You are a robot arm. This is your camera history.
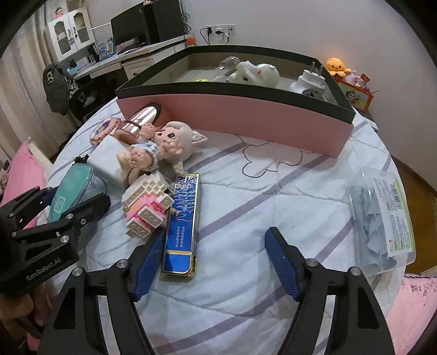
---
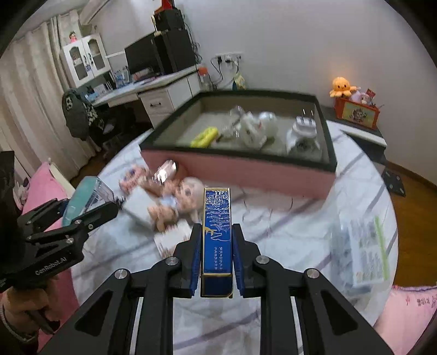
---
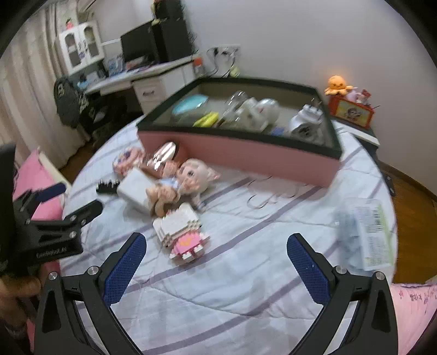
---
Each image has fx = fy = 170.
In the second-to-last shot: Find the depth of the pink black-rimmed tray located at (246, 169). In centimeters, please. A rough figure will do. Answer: about 20 cm
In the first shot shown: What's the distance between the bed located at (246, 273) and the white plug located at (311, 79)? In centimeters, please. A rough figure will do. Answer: about 22 cm
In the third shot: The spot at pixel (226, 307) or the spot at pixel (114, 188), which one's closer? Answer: the spot at pixel (226, 307)
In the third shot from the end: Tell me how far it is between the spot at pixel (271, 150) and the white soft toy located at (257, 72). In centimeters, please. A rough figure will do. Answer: about 11 cm
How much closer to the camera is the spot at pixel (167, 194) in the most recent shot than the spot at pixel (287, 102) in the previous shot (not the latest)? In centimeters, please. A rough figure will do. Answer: 15 cm
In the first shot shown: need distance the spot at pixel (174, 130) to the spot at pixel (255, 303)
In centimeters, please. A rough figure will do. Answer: about 15 cm
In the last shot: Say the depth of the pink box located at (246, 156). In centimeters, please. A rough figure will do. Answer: about 20 cm
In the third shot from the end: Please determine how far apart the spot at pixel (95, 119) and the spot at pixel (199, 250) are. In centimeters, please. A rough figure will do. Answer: about 31 cm
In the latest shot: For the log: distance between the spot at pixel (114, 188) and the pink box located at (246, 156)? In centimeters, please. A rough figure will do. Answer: about 19 cm
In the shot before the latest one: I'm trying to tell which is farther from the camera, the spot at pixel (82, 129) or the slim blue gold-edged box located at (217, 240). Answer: the spot at pixel (82, 129)
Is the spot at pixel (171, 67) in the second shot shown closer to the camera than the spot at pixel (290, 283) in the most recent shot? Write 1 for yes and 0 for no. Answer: 0
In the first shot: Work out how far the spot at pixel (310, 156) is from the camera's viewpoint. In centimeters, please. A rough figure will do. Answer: about 15 cm
